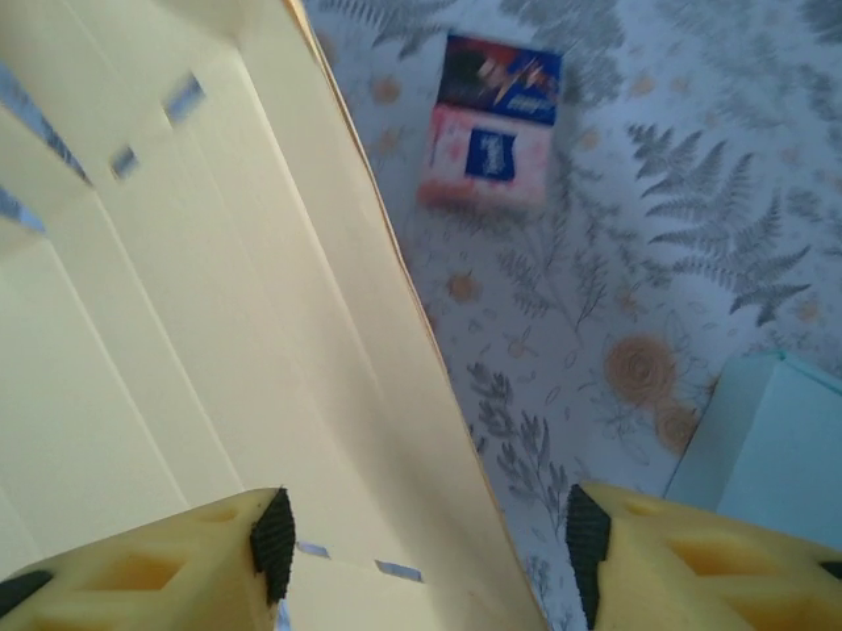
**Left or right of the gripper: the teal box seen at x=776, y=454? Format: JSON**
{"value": "right"}

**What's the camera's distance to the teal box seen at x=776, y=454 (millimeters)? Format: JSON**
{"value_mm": 267}

